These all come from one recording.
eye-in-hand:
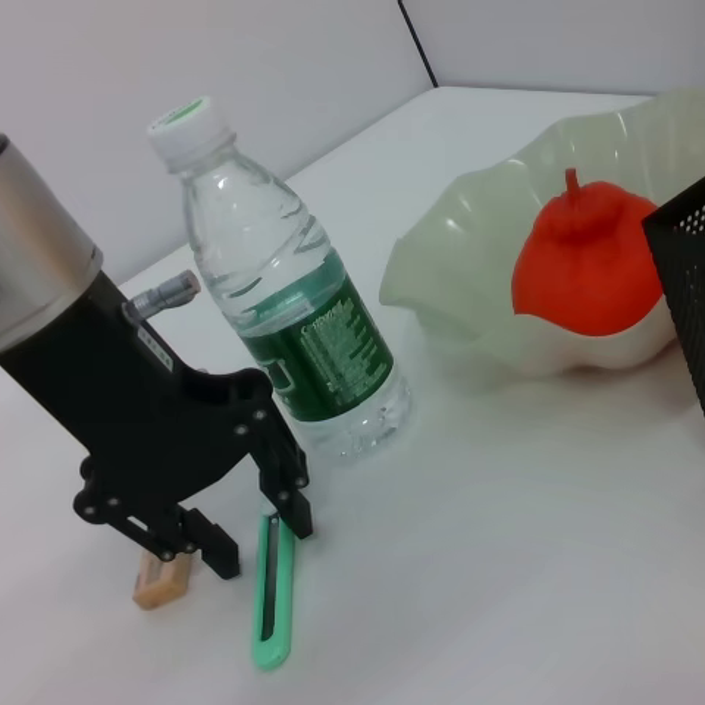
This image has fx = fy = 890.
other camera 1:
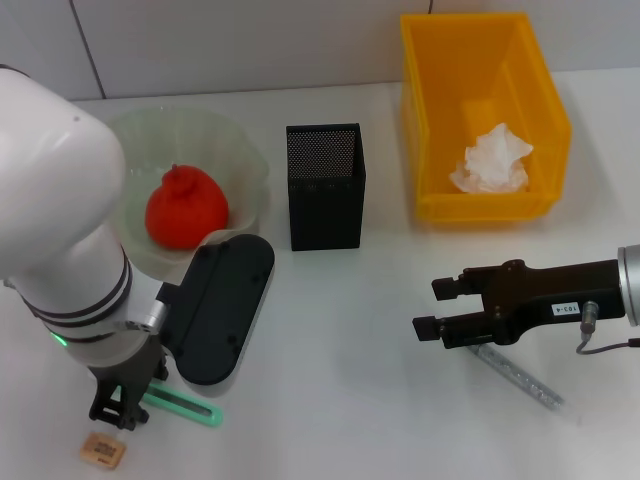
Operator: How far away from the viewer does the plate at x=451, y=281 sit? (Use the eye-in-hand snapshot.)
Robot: Estimated at 19.1 inches.
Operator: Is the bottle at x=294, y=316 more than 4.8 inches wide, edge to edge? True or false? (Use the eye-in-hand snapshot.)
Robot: false
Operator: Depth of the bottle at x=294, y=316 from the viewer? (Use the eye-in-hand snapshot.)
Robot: The bottle at x=294, y=316 sits about 15.5 inches away.
